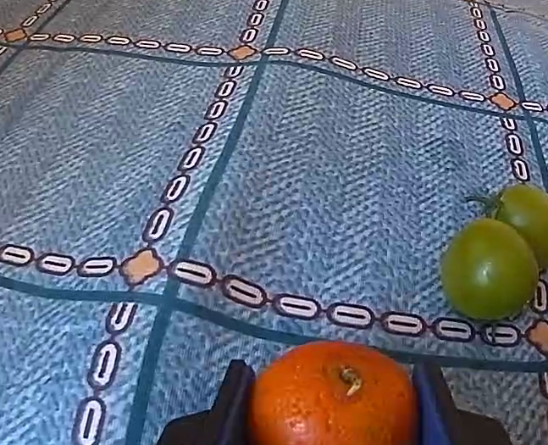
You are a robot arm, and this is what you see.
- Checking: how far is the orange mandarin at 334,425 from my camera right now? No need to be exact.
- roughly 95 millimetres
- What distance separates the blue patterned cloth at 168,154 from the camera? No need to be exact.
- roughly 188 millimetres
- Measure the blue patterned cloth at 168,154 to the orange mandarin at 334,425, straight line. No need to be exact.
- roughly 123 millimetres
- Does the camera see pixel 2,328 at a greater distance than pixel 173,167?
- nope
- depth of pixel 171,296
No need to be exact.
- roughly 143 millimetres
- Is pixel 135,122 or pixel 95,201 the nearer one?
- pixel 95,201
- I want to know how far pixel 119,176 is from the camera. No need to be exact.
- roughly 180 millimetres
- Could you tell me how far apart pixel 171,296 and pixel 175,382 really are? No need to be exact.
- roughly 26 millimetres
